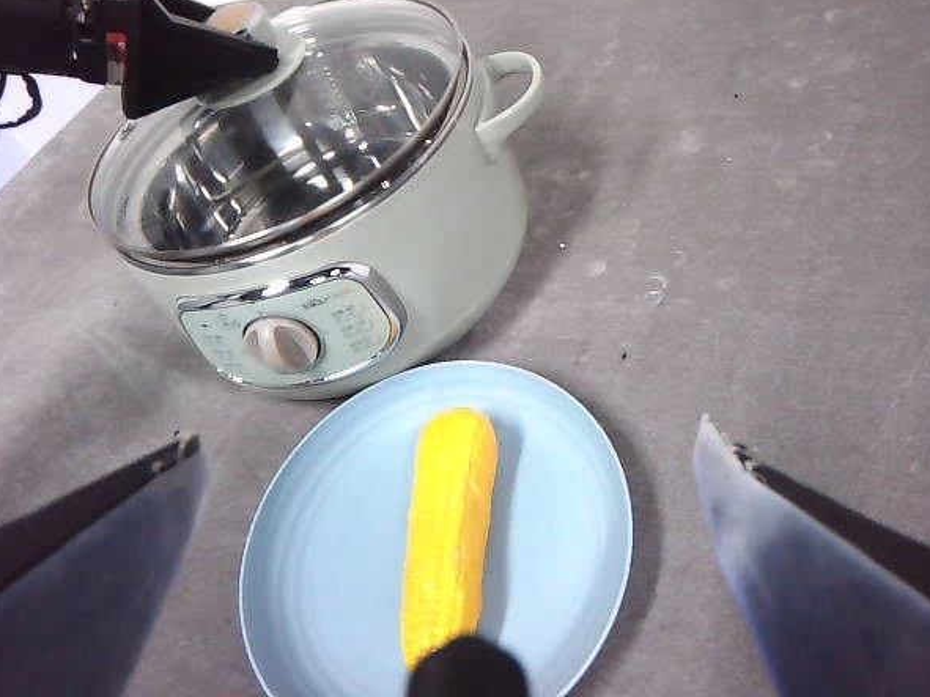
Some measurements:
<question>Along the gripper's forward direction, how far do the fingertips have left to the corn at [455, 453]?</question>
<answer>about 7.5 inches</answer>
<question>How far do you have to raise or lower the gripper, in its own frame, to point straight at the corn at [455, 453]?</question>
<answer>down: 4.7 inches</answer>
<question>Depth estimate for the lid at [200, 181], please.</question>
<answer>about 19.3 inches</answer>
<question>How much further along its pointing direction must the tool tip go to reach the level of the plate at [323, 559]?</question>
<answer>about 7.5 inches</answer>
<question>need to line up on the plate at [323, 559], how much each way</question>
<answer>left: 2.8 inches, down: 7.3 inches</answer>
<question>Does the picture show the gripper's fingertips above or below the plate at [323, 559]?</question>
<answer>above</answer>
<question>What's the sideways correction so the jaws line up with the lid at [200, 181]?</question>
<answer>left: 6.9 inches</answer>
